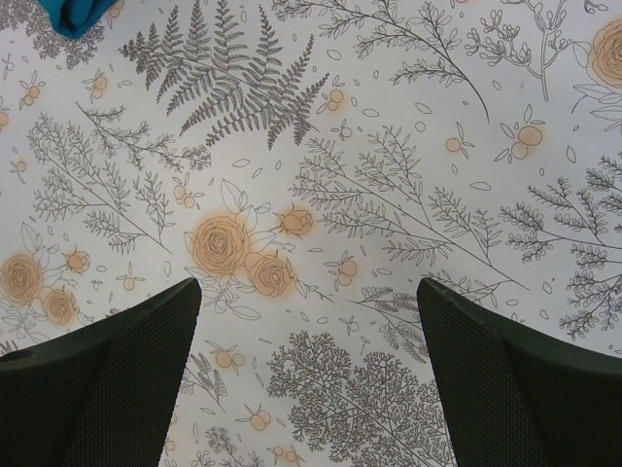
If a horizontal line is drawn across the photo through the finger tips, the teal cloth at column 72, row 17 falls above it.
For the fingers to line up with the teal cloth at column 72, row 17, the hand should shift 17.5 cm left.
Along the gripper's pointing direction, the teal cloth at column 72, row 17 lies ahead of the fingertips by 22.0 cm.
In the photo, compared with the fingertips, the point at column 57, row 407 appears lower.
